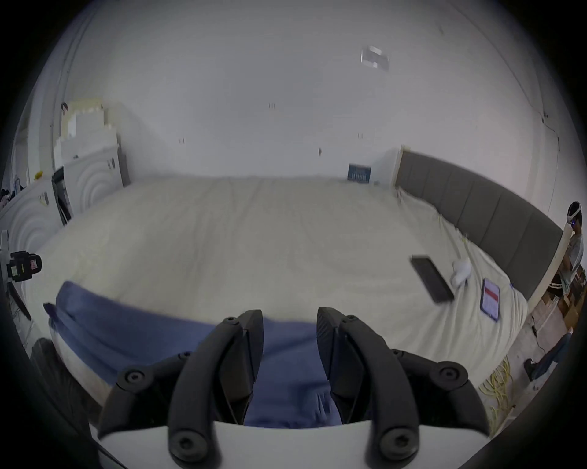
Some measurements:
Work out whether the surface at <326, 191> or the surface at <348, 133> is the more distant one. Reply in plain English.
It would be the surface at <348, 133>.
How far is the surface at <157, 237> from me, looking through this camera? Reply in plain English.
About 0.408 metres from the camera.
Estimate the camera's range to the surface at <349, 324>. Reply in plain English.
About 0.082 metres from the camera.
Is the surface at <274, 93> in excess of 0.6 metres from the lens?
Yes
